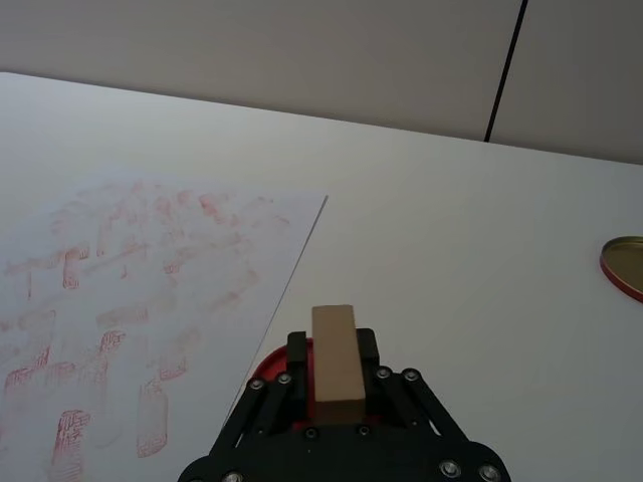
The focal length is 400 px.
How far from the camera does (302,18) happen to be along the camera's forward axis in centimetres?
37.5

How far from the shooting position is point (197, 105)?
17.94 inches

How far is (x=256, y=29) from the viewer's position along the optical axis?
398 mm

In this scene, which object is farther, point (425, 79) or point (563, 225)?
point (425, 79)

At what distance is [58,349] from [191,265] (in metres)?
0.08

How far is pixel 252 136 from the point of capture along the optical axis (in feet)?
1.29

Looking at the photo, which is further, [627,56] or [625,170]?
[625,170]

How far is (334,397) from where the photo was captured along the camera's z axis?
137mm

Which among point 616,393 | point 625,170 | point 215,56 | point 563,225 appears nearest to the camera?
point 616,393

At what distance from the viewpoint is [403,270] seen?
0.25m

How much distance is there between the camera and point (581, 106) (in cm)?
33.8

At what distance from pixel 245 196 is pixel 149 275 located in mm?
100

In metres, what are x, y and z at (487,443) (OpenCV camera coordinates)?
(0.073, 0.087, 0.170)

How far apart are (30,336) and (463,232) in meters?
0.27

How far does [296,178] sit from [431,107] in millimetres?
157

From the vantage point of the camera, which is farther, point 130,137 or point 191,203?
point 130,137

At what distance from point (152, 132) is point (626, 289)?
0.42 meters

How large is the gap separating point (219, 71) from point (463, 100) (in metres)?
0.27

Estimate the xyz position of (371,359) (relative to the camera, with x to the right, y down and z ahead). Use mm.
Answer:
(20, 46, 152)

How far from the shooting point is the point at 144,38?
0.45 meters

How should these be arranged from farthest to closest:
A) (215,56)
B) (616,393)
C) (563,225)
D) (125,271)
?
(215,56)
(563,225)
(125,271)
(616,393)

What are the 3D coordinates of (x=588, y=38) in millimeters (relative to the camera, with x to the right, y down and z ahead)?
(211, -159, 308)

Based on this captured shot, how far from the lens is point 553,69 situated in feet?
1.08
